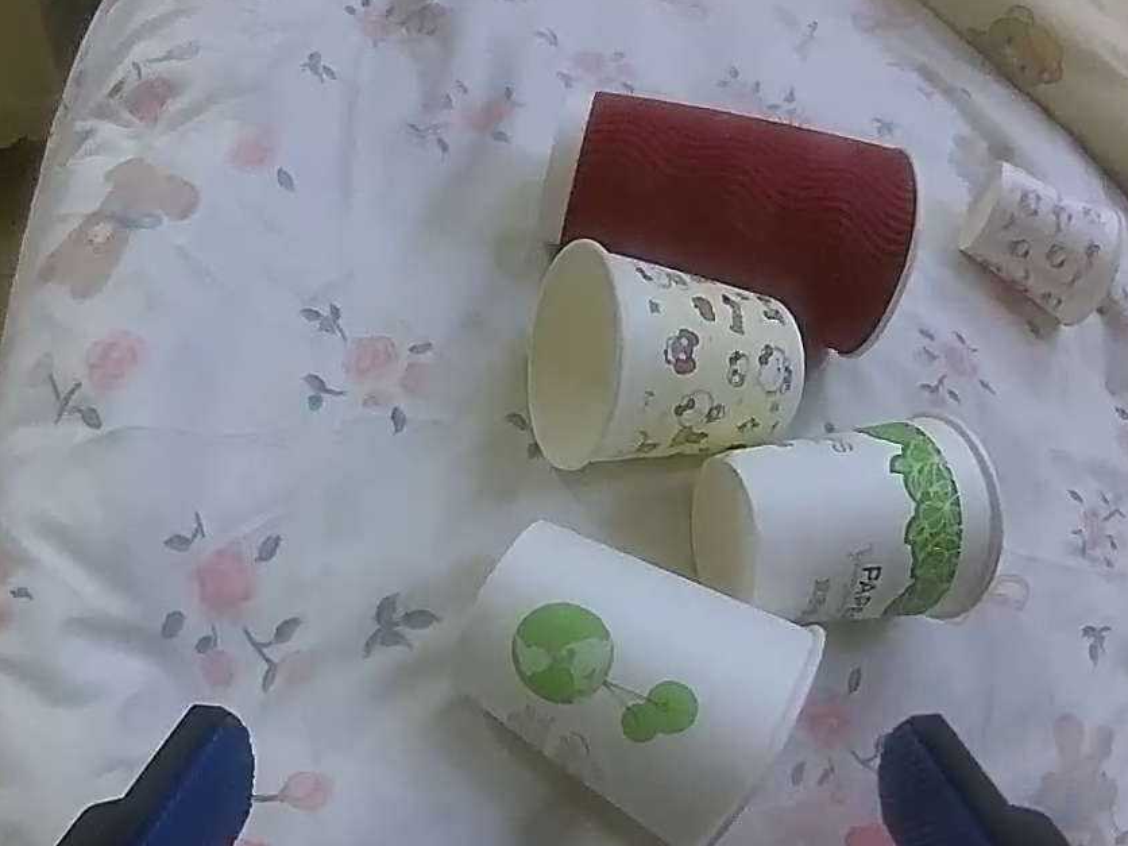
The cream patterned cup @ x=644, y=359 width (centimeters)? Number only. 5.6
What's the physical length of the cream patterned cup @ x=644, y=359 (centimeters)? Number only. 8.8
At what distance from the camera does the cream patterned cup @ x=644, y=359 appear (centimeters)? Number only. 22.7
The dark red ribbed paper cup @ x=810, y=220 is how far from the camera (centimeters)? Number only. 26.1
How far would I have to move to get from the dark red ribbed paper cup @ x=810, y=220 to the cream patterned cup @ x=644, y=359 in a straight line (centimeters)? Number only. 8.9
